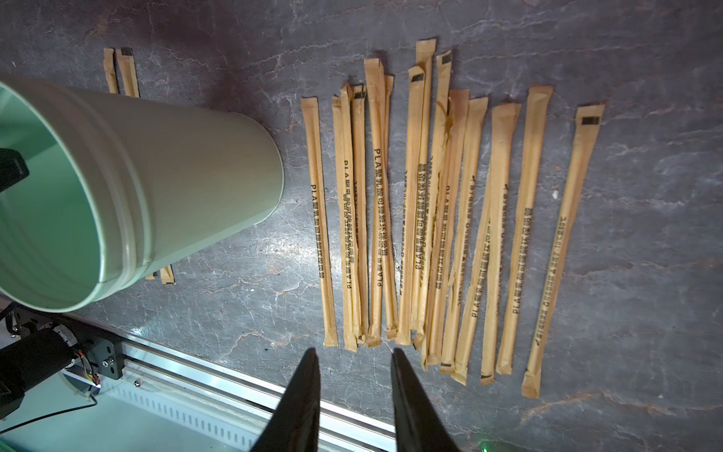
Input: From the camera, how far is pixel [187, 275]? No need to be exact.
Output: Looks like 31 cm.
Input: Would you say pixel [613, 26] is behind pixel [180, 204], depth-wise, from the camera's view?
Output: yes
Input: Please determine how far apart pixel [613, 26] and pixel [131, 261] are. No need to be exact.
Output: Best guess: 32 cm.
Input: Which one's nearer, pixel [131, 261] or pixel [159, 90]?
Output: Pixel [131, 261] sits closer.
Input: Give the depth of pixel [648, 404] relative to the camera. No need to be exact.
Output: Maybe 23 cm.
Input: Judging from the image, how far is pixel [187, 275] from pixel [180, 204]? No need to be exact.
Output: It comes to 22 cm.
